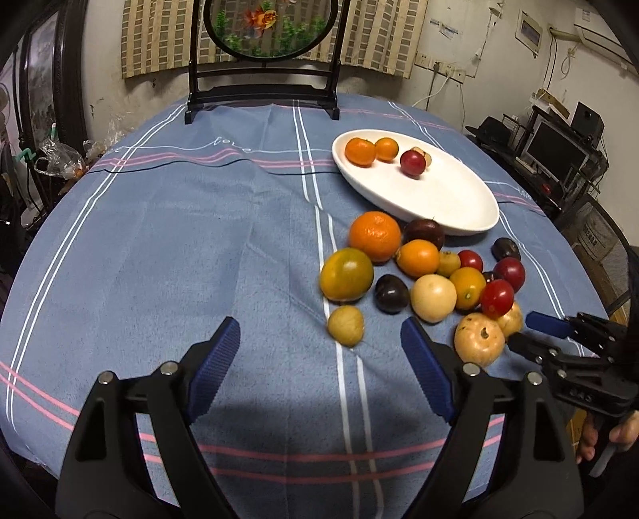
[request] Which is the more faraway one, the table near (160, 248) or the small yellow-green fruit near (346, 325)?
[reply] table
[request] Distance between pixel (158, 181) and the table near (160, 248) please
In meters, please.
[reply] 0.124
[request] Determine the distance from pixel (410, 101) to the small yellow-green fruit near (346, 325). In meters, please.
[reply] 1.364
[request] how far away is pixel (231, 123) from the camera in this shot
In meters, please.
[reply] 0.409
[request] depth of pixel (410, 101)
In meters, please.
[reply] 1.085
